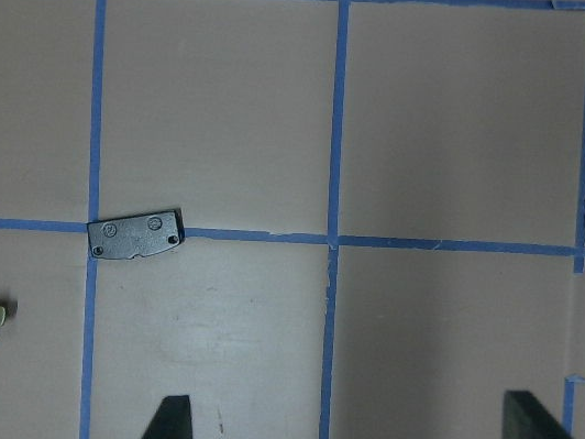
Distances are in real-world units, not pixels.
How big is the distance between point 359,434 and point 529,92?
377 millimetres

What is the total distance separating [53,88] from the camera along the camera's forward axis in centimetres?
51.3

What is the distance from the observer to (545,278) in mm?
497

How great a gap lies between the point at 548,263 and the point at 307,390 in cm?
26.9

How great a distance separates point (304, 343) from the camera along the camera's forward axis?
50.8 cm

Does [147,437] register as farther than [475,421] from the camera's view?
No

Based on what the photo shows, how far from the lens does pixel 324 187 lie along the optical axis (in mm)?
504

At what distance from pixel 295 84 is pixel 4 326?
0.380m

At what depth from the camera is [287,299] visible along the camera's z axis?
0.508 m

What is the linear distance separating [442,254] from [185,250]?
255 mm

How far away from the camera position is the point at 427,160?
1.638 ft

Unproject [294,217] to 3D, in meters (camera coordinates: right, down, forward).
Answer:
(0.002, -0.002, 0.506)

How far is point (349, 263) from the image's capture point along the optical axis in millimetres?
505

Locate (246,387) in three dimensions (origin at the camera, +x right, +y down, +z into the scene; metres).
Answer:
(-0.046, 0.169, 0.512)

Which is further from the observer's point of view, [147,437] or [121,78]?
[121,78]

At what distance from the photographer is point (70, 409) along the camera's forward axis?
52.0 centimetres

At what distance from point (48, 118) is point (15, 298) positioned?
0.184m

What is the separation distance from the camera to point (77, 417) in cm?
52.0

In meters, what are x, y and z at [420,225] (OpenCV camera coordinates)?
(0.127, 0.005, 0.501)

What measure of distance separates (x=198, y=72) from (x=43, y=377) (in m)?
0.345
